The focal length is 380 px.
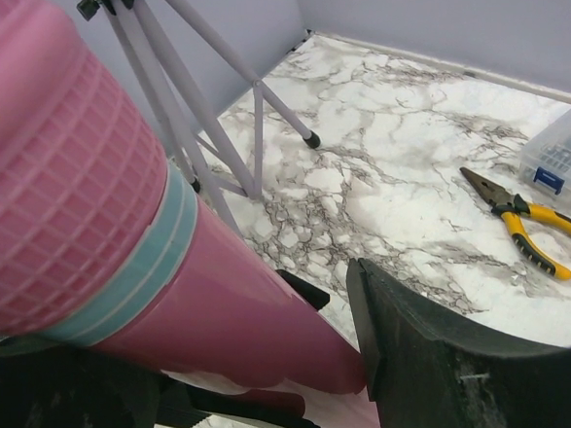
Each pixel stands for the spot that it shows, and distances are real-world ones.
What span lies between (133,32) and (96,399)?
29.4 centimetres

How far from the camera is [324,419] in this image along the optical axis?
0.133m

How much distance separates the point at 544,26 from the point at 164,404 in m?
0.544

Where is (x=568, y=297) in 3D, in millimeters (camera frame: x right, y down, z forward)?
(258, 76, 341)

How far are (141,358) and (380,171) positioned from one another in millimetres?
449

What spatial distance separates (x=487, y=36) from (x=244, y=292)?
22.07 inches

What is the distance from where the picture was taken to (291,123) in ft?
1.650

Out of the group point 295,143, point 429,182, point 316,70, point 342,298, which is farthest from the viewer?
point 316,70

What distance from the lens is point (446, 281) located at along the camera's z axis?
384mm

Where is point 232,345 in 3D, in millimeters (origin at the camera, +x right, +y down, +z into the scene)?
(-12, 30, 86)

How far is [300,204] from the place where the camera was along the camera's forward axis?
50.3cm

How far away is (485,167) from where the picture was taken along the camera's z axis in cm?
44.4

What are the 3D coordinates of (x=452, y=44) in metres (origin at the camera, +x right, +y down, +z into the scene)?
(0.242, -0.245, 0.549)

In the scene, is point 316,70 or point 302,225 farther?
point 316,70

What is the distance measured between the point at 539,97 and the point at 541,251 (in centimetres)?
23.3

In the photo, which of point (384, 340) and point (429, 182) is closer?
point (384, 340)

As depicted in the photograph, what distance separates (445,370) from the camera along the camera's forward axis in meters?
0.072

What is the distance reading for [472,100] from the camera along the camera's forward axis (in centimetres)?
50.8

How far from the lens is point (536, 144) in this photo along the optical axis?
1.281 feet

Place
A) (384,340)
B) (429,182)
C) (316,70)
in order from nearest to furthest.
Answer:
(384,340) < (429,182) < (316,70)

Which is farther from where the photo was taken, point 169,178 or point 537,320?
point 537,320

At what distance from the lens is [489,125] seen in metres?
0.476

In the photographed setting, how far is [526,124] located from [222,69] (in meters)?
0.490
